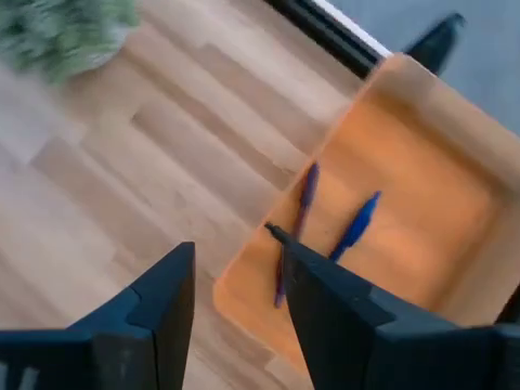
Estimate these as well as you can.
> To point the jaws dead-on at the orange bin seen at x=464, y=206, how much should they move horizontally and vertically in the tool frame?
0.237 m right and 0.073 m down.
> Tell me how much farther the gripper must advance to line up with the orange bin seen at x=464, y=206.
Roughly 0.221 m.
